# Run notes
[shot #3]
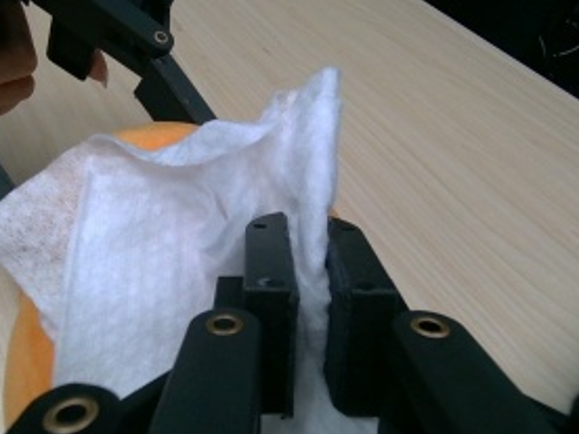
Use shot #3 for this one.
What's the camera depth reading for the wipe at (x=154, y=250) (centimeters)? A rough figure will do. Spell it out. twelve centimetres
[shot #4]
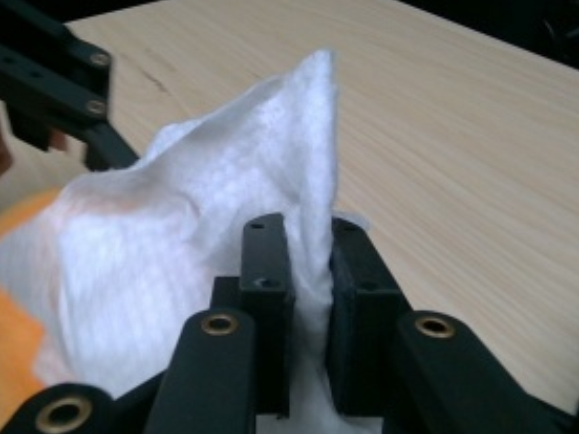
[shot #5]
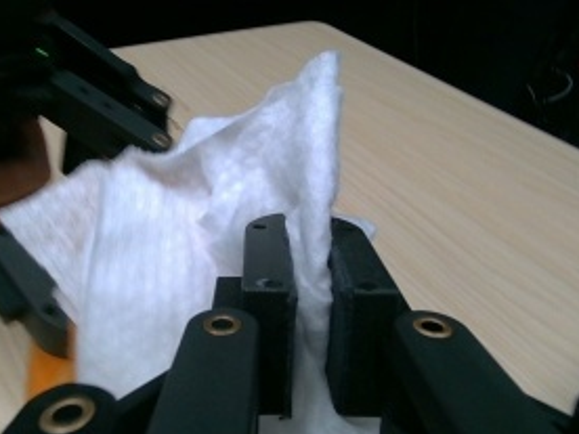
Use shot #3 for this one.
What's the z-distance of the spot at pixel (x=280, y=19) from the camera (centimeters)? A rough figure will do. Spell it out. forty-five centimetres
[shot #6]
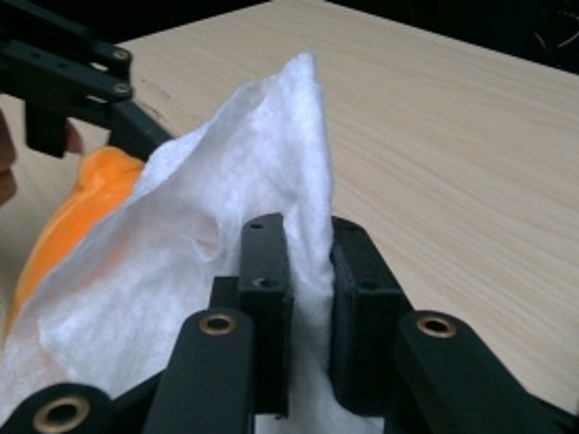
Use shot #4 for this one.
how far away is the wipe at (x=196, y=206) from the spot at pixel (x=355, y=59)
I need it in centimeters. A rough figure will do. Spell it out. thirty-seven centimetres
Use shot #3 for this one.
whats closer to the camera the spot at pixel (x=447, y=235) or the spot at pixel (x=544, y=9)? the spot at pixel (x=447, y=235)
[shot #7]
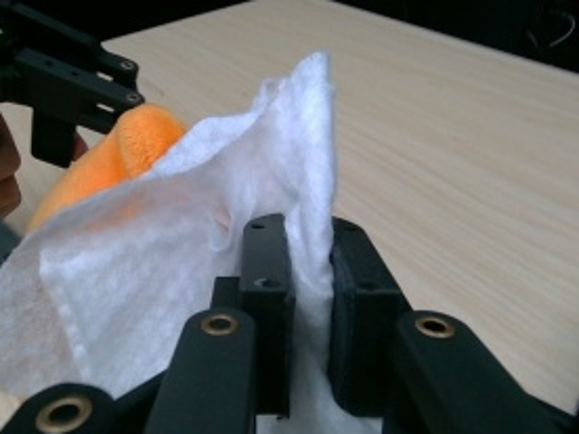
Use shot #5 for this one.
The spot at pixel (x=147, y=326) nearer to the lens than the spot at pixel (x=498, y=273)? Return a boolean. true
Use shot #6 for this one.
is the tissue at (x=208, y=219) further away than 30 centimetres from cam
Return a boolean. false
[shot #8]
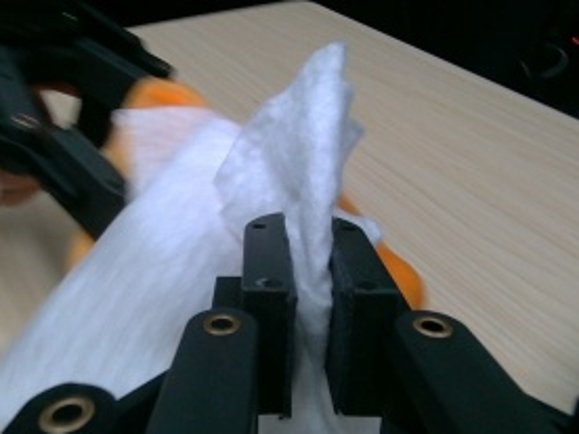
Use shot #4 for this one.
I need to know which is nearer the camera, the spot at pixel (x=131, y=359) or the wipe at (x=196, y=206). the spot at pixel (x=131, y=359)
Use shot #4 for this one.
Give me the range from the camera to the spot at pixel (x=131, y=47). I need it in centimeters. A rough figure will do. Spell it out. forty-five centimetres
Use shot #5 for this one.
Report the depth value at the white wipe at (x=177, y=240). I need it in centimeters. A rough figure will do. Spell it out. twelve centimetres
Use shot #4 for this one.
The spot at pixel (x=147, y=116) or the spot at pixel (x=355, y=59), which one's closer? the spot at pixel (x=147, y=116)
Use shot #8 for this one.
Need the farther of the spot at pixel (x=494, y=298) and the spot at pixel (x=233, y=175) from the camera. the spot at pixel (x=494, y=298)
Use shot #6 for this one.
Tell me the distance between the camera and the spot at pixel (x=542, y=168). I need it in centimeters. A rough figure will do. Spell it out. thirty-three centimetres
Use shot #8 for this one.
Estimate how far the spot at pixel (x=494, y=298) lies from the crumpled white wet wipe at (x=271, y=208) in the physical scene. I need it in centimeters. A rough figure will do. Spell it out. twenty-one centimetres
